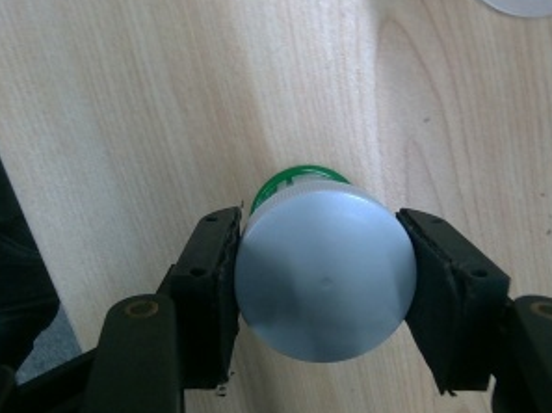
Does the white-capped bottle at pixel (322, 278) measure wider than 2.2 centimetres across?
yes

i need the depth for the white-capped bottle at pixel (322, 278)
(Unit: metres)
0.079 metres

